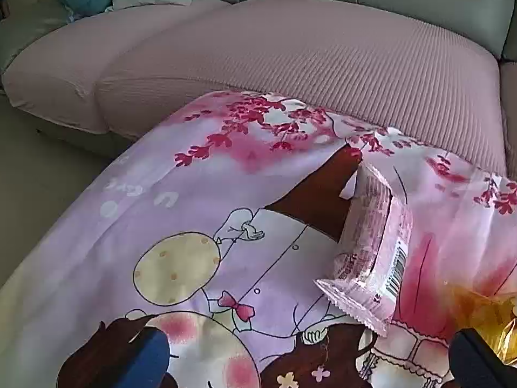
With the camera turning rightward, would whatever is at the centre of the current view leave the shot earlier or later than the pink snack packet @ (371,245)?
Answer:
Earlier
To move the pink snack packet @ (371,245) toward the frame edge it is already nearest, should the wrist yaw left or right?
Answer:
Left
